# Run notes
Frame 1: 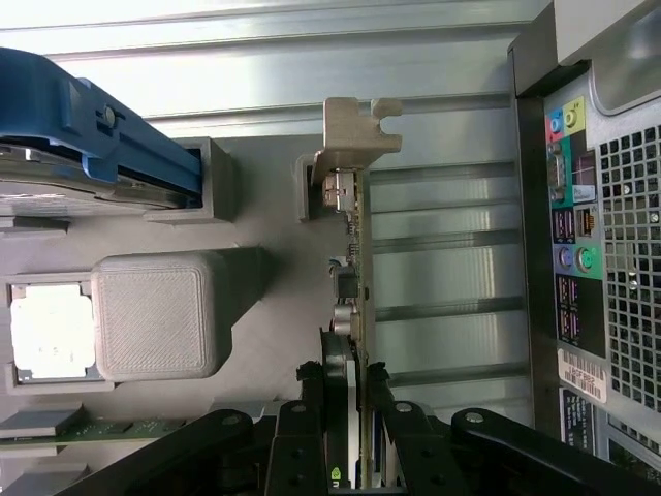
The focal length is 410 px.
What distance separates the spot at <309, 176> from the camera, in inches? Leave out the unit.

7.6

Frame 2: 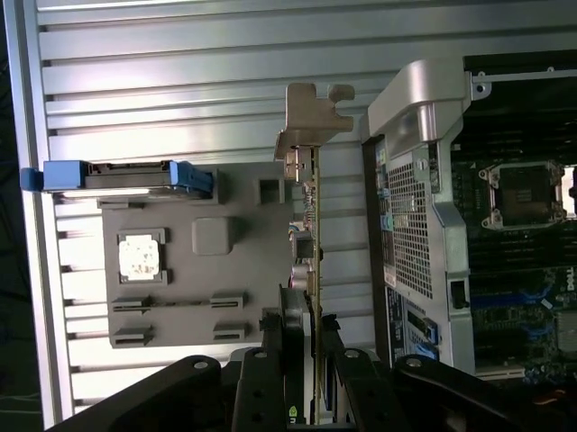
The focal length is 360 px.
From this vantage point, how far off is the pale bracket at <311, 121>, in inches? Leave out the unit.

5.2

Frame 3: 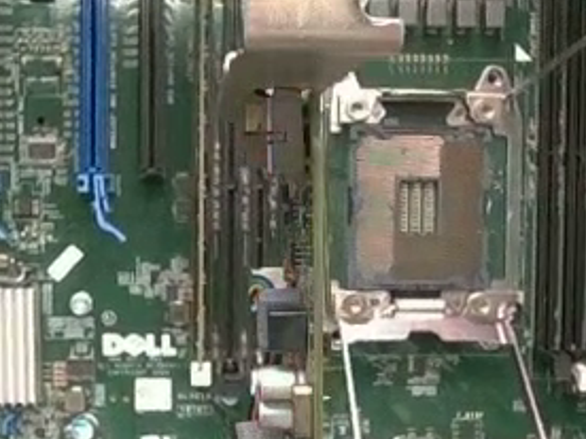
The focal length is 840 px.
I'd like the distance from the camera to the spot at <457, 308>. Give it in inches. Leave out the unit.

12.0

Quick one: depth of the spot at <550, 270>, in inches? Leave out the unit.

12.3

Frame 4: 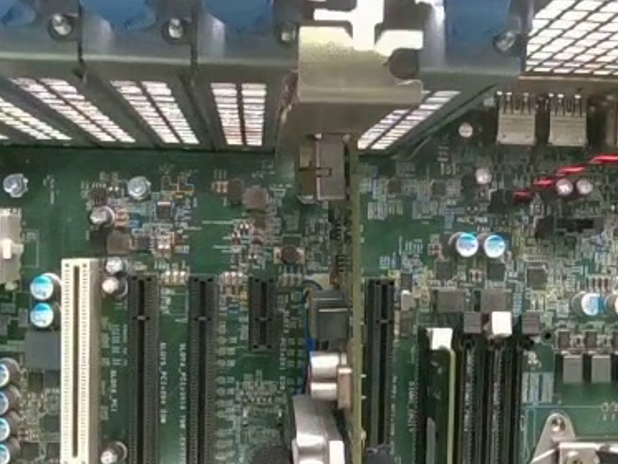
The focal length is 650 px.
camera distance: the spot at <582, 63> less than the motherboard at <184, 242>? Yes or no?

Yes.

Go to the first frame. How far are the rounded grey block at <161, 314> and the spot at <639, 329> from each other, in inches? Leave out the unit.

7.2

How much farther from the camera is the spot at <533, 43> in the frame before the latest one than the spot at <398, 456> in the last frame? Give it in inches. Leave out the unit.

3.4

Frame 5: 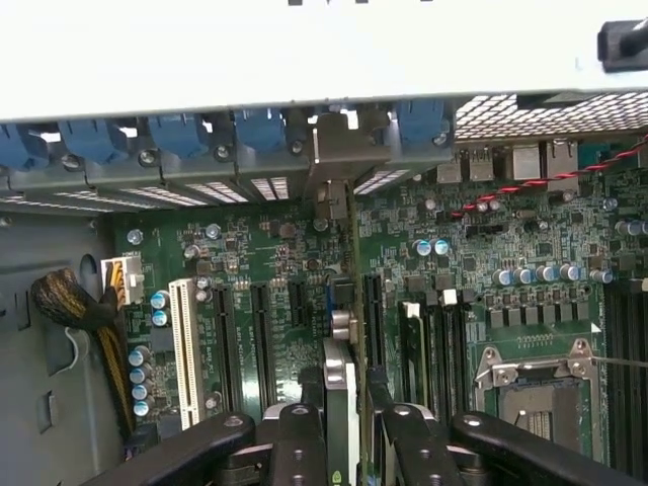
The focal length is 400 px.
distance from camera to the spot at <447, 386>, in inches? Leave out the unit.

8.9

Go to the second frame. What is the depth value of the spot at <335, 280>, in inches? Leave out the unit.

16.4

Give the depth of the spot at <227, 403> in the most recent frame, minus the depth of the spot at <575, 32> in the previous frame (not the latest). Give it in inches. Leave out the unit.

2.2

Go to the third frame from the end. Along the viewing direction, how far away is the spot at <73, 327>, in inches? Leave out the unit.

11.6

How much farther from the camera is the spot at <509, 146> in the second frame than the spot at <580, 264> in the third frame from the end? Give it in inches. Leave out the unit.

3.3

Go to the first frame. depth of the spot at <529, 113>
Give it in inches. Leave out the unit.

8.5

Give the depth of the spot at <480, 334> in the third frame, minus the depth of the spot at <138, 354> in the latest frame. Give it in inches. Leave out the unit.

3.6

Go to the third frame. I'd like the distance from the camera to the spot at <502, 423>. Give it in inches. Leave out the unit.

12.3

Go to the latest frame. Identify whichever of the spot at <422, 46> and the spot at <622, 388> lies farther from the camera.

spot at <622, 388>

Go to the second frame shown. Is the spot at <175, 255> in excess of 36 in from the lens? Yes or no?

No.

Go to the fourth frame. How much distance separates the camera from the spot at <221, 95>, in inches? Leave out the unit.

5.7

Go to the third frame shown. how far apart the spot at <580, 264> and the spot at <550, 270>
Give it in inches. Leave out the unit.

0.4

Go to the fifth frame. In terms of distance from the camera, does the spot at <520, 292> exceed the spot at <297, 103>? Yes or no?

Yes.

